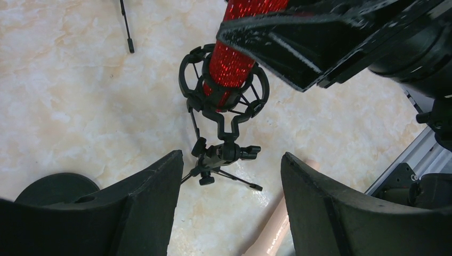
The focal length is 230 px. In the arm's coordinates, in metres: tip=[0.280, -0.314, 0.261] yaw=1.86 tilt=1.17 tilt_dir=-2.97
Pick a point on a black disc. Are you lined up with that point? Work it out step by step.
Black disc: pixel (60, 188)
Spot straight below the gripper: (189, 181)
Error right in the image ≈ -0.176 m
Error up in the image ≈ -0.014 m
Image right, in the arm's axes = (cos(yaw), sin(yaw)) = (cos(1.86), sin(1.86)) = (-0.285, 0.958)
Image up, in the arm's axes = (-sin(yaw), cos(yaw)) = (-0.958, -0.285)
Move = error right × image right + error up × image up = -0.176 × (-0.285, 0.958) + (-0.014) × (-0.958, -0.285) = (0.064, -0.165) m
Target = tip + move = (0.280, -0.314) + (0.064, -0.165) = (0.344, -0.479) m
Length of the move = √(0.064² + (-0.165)²) = 0.177 m
Lined up (within 0.02 m)? 0.177 ≥ 0.02, so no
